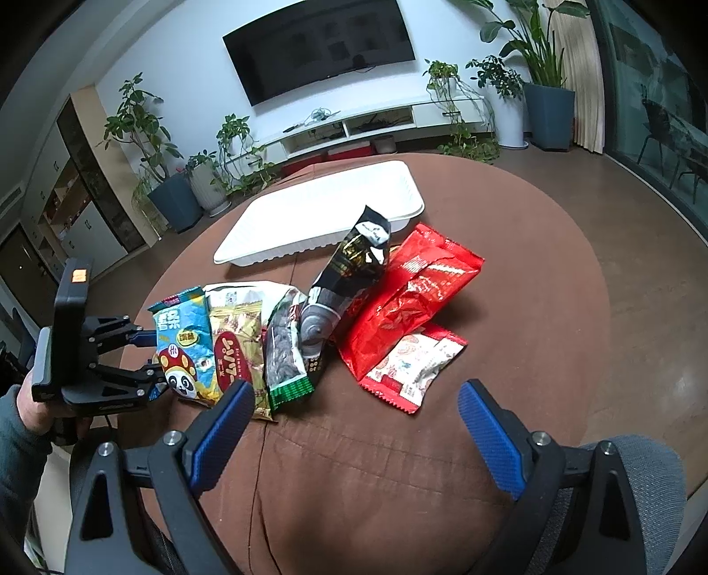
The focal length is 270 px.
(1) Estimate depth: pixel x=531, y=124. A rough figure will do.
Solution: around 149 cm
(2) What is the distance between the camera and pixel x=481, y=240? A rough figure will do.
Solution: around 27 cm
(3) If I'm looking through this camera, how far away is pixel x=319, y=170? A rough figure will do.
Solution: around 55 cm
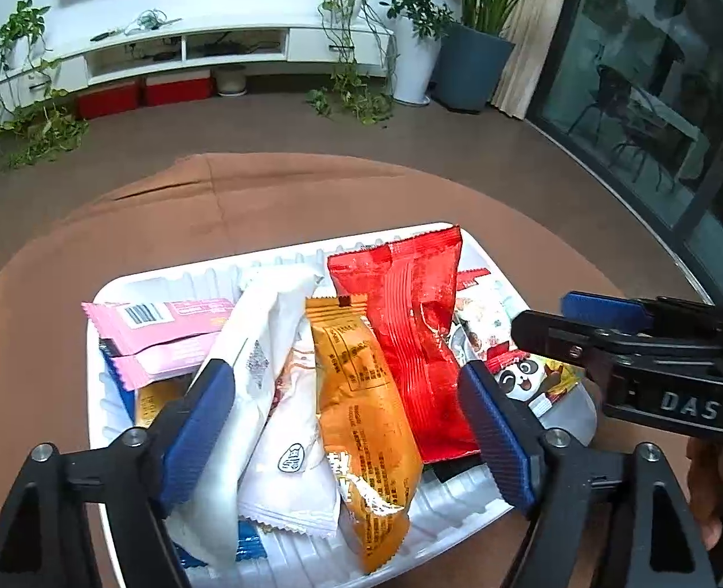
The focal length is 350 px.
(4) Estimate depth: pixel x=251, y=423. A rough figure will do.
Solution: around 12 cm
(5) What is the distance between the camera and pixel x=442, y=88? A rough figure will do.
Solution: around 189 cm
(6) If I'm looking through this camera, how far away is pixel x=242, y=219? A rough figure will do.
Solution: around 25 cm
